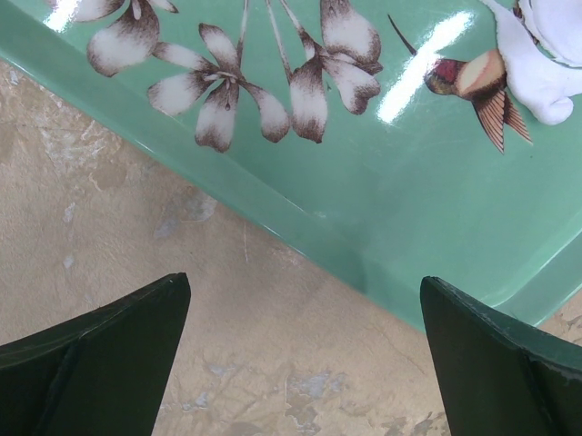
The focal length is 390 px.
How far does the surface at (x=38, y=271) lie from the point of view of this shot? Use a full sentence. Along the camera's viewing axis, the surface at (x=38, y=271) is 170 mm out.
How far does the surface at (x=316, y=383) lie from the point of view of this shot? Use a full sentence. Along the camera's viewing axis, the surface at (x=316, y=383) is 215 mm out.
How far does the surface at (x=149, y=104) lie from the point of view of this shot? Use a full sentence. Along the camera's viewing axis, the surface at (x=149, y=104) is 146 mm out.
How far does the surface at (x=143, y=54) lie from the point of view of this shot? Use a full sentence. Along the camera's viewing axis, the surface at (x=143, y=54) is 139 mm out.
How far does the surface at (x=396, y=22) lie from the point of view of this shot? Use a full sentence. Along the camera's viewing axis, the surface at (x=396, y=22) is 141 mm out.
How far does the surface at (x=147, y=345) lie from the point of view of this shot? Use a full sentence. Along the camera's viewing axis, the surface at (x=147, y=345) is 117 mm out.
